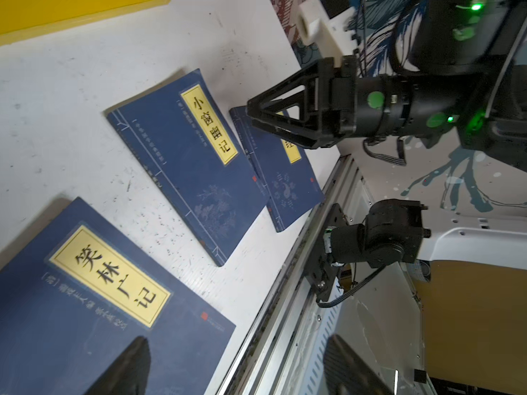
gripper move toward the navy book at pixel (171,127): left: 6.7 centimeters, up: 4.4 centimeters, forward: 21.3 centimeters
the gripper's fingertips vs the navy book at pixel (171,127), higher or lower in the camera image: lower
